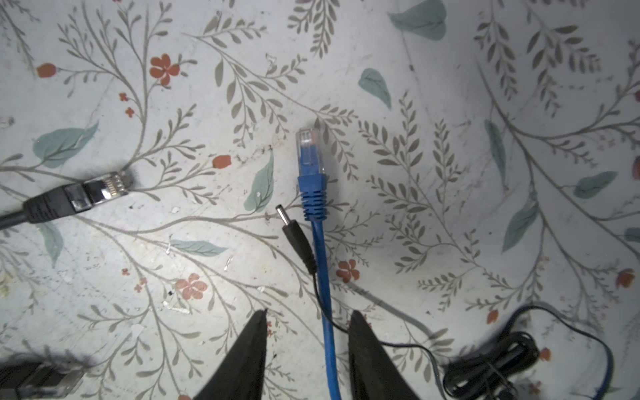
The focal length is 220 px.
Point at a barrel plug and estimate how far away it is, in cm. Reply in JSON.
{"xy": [294, 235], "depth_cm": 11.6}
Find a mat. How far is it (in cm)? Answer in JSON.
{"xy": [450, 207], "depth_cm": 13.6}
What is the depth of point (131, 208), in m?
0.116
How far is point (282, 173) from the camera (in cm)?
12.2
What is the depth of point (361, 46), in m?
0.116
